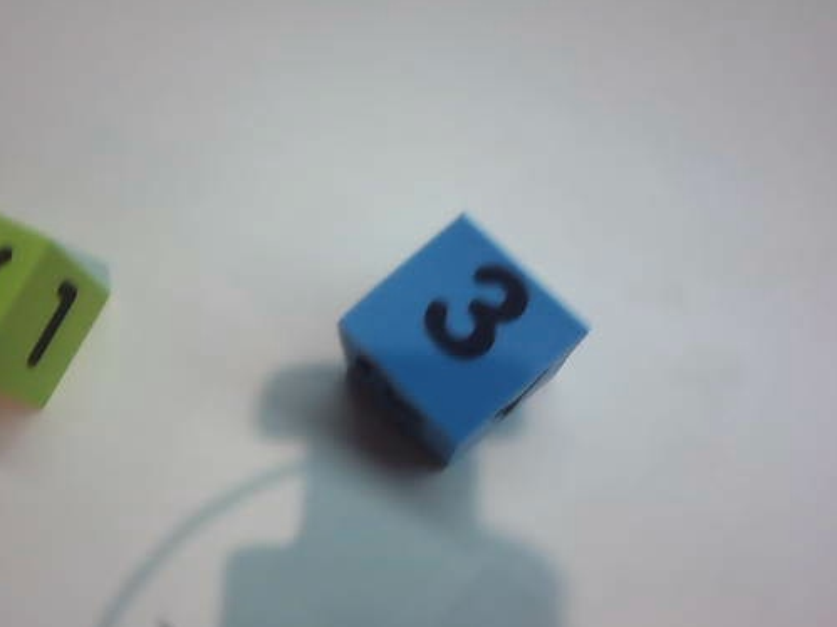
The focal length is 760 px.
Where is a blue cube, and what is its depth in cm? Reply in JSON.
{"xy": [458, 336], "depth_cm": 21.5}
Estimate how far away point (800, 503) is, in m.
0.243
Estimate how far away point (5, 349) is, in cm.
23.9
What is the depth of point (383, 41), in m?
0.300
